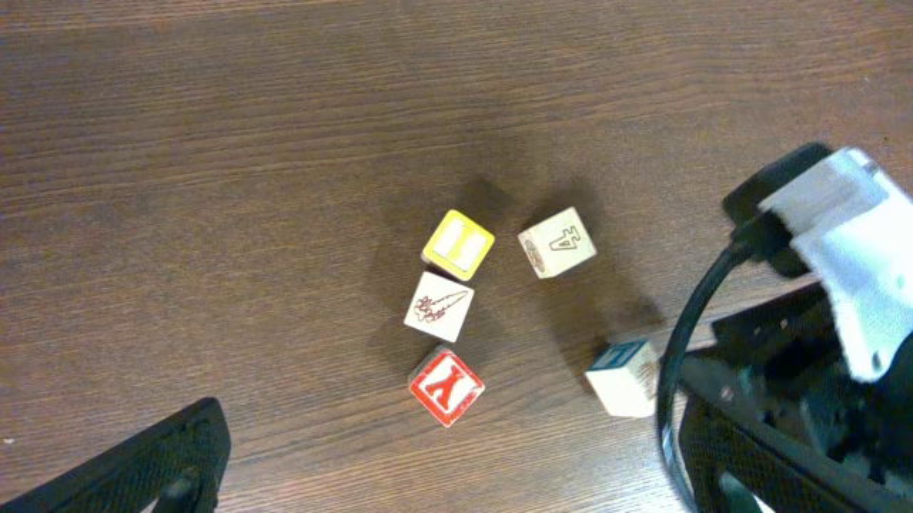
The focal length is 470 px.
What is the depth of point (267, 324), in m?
0.268
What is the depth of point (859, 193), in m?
0.153
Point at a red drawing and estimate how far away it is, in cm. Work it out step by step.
Location: (425, 314)
Edges: (417, 314), (464, 291)
Apparent span = sqrt((464 - 417)^2 + (314 - 291)^2) = 52 px
True span: about 2.8 cm
Distance = focal length * true span / apparent span = 470 * 2.8 / 52 = 25.3 cm
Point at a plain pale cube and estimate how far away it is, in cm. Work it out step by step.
Location: (557, 242)
Edges: (546, 221), (569, 268)
Apparent span = sqrt((569 - 546)^2 + (268 - 221)^2) = 52 px
True span: about 3.0 cm
Distance = focal length * true span / apparent span = 470 * 3.0 / 52 = 27.1 cm
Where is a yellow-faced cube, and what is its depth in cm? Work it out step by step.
Location: (458, 247)
Edges: (443, 269), (473, 223)
Apparent span = sqrt((473 - 443)^2 + (269 - 223)^2) = 55 px
True span: about 3.0 cm
Distance = focal length * true span / apparent span = 470 * 3.0 / 55 = 25.6 cm
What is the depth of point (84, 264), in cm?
26.0
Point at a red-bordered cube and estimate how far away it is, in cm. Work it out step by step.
Location: (445, 385)
Edges: (422, 363), (467, 407)
Apparent span = sqrt((467 - 422)^2 + (407 - 363)^2) = 63 px
True span: about 3.3 cm
Distance = focal length * true span / apparent span = 470 * 3.3 / 63 = 24.6 cm
